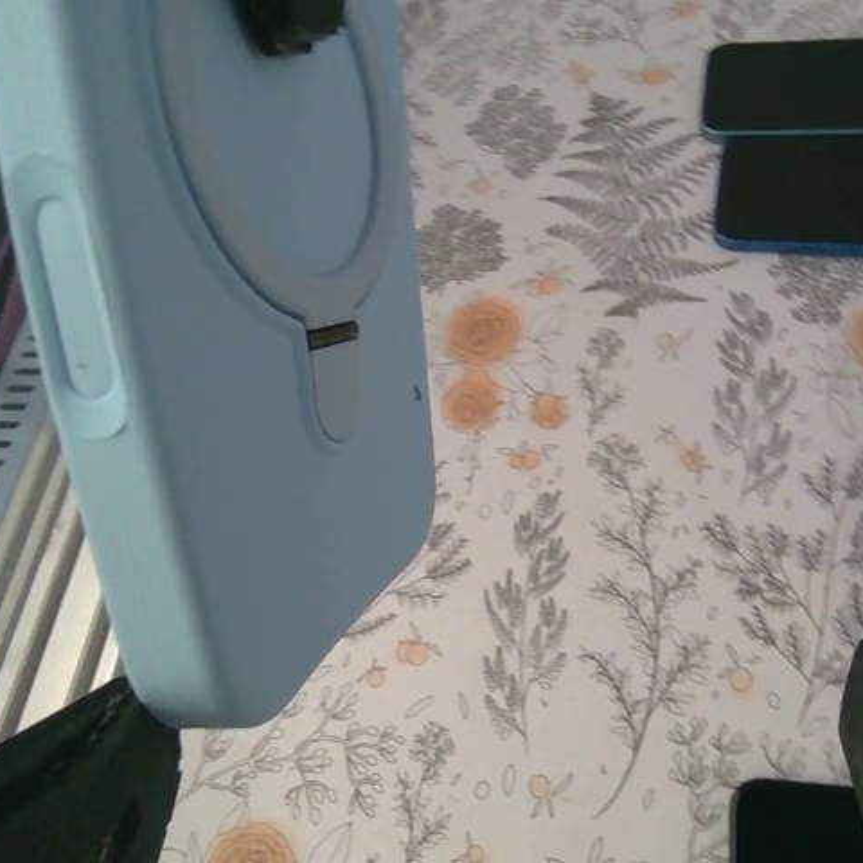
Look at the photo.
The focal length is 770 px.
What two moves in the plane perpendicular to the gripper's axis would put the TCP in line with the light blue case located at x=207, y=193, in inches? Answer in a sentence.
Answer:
It's 1.4 in to the left and 2.4 in up in the gripper's frame.
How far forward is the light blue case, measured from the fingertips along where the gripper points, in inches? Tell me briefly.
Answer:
About 0.5 in along the axis.
